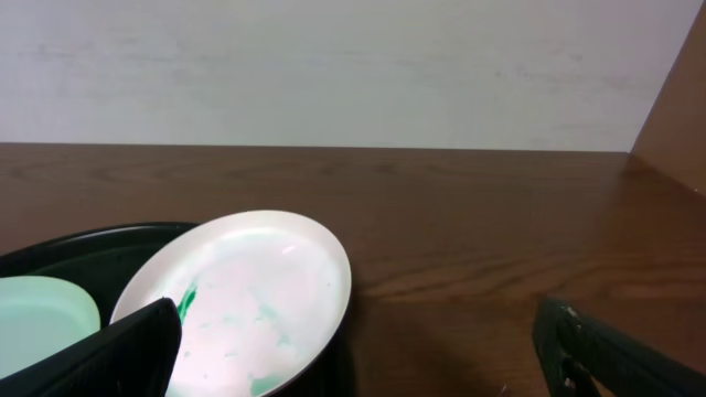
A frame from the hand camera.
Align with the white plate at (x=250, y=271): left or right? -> left
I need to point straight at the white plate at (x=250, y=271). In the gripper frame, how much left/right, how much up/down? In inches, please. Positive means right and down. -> (-3.4, 4.5)
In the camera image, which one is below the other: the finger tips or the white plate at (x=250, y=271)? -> the finger tips
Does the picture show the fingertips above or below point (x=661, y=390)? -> above
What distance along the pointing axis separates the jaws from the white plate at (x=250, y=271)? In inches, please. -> 7.1
